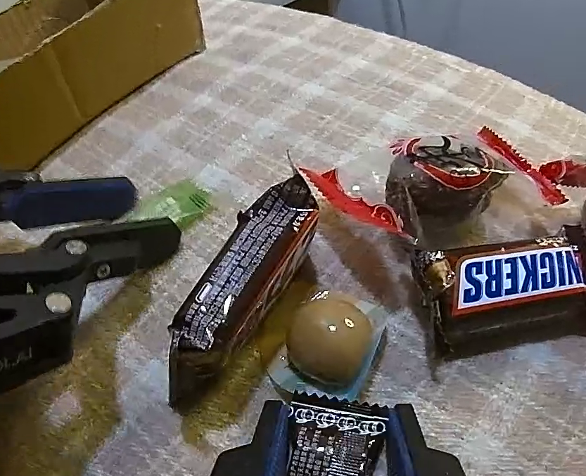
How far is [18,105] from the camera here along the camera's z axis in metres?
0.185

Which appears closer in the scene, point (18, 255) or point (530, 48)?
point (18, 255)

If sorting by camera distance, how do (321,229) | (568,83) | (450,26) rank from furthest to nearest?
1. (450,26)
2. (568,83)
3. (321,229)

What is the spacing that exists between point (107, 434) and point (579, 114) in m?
0.279

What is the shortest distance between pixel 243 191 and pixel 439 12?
2.006ft

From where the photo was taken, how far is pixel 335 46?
0.257 metres

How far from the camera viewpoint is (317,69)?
239 millimetres

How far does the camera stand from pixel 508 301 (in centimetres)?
12.0

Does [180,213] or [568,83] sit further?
[568,83]

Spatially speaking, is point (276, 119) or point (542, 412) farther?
point (276, 119)

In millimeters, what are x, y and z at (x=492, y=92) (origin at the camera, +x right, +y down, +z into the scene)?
(109, -87, 219)

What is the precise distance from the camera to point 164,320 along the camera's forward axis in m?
0.149

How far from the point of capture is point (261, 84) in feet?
0.766

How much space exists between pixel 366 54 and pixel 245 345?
0.636 ft

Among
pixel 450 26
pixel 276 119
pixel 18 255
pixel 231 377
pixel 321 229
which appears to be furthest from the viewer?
pixel 450 26

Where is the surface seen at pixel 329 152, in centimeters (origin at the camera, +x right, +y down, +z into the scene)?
(1.6, -3.9, 19.3)

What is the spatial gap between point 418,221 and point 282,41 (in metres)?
0.183

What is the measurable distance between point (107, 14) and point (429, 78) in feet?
0.596

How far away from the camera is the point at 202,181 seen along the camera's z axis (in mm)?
190

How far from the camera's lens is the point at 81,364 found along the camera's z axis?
13.9cm

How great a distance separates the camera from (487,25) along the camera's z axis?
57.1cm

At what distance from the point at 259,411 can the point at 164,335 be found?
44 mm

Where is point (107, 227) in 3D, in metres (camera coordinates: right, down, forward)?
(-0.065, -0.005, 0.142)
